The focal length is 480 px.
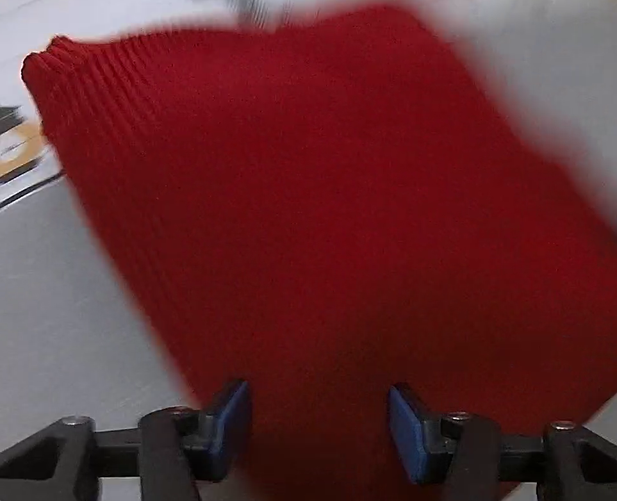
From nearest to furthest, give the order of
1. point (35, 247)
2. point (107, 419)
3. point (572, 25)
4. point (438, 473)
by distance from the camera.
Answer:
point (438, 473) → point (107, 419) → point (35, 247) → point (572, 25)

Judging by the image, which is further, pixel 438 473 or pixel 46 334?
pixel 46 334

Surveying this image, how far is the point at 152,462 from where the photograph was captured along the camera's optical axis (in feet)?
0.254

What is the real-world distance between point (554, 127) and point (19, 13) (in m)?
0.490

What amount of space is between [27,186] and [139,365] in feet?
0.450

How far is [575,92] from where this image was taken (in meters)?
0.399

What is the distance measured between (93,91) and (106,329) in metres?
0.116

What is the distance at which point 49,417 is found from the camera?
19.8cm

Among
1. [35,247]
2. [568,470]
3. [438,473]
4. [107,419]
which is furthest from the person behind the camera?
[35,247]

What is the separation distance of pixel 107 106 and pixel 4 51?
9.01 inches

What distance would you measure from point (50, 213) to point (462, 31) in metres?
0.389

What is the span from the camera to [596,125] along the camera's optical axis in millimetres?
378

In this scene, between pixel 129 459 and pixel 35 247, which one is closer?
pixel 129 459

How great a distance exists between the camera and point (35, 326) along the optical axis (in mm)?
218

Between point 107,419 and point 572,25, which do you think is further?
point 572,25

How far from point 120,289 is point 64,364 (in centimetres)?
5.0

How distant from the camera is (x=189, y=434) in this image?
0.098m

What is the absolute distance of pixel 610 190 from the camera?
0.336 meters

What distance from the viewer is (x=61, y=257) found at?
23.9cm

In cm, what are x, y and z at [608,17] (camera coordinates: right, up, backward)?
(43.6, 35.1, -53.8)

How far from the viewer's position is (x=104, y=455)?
87mm

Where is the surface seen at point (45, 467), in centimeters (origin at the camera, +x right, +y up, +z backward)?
(-5.3, -4.2, -7.7)

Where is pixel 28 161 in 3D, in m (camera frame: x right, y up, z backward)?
(-0.180, 0.059, -0.265)
